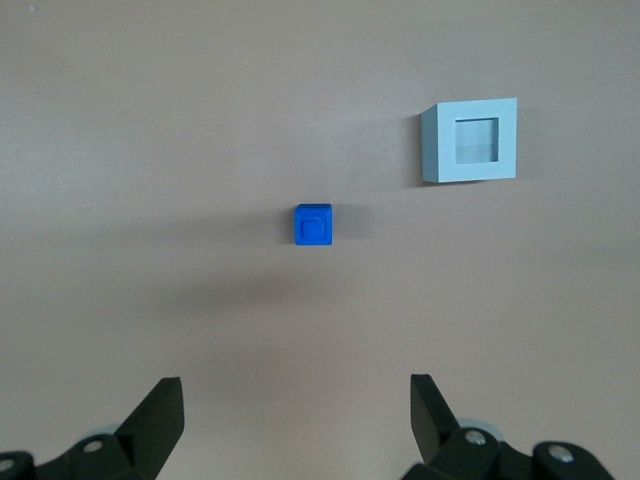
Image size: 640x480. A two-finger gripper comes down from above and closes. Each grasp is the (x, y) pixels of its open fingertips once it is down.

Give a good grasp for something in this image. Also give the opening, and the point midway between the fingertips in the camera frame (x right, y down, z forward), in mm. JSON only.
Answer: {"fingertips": [[287, 224], [340, 224]], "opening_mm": 67, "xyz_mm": [-13, -21, 497]}

